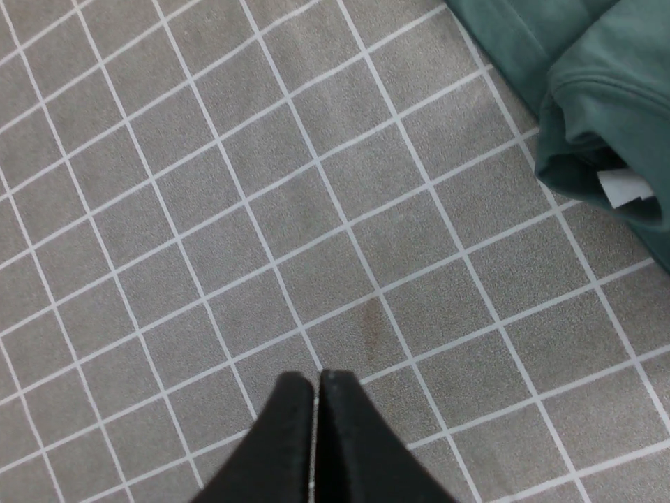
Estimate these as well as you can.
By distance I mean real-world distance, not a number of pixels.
| line length pixel [579, 395] to pixel [294, 370] | 14.3 cm |
| pixel [294, 370] range from camera | 34.5 cm |
| pixel [579, 395] camera depth | 30.7 cm |
| pixel [29, 478] camera range | 39.1 cm |
| estimated 3D distance, pixel [659, 346] to the small white label at pixel [622, 187] | 8.0 cm |
| depth at the small white label at pixel [622, 187] | 27.4 cm |
